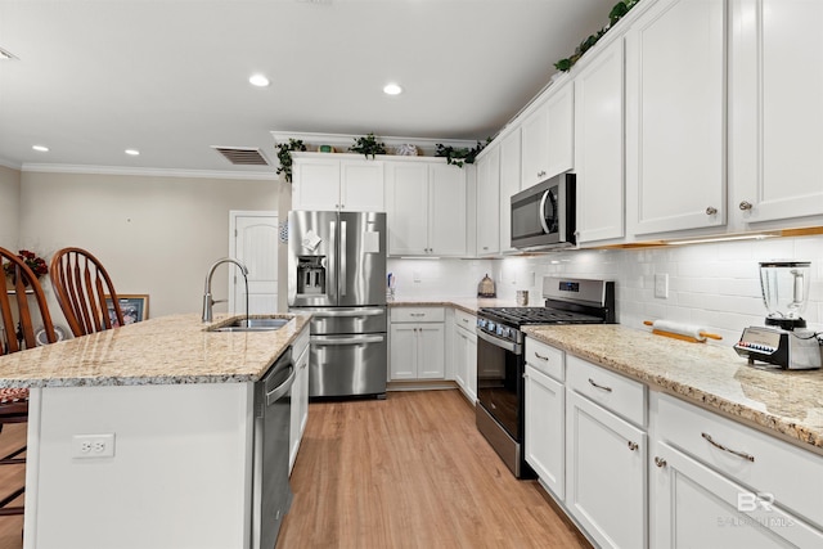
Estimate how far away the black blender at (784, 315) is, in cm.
132.5
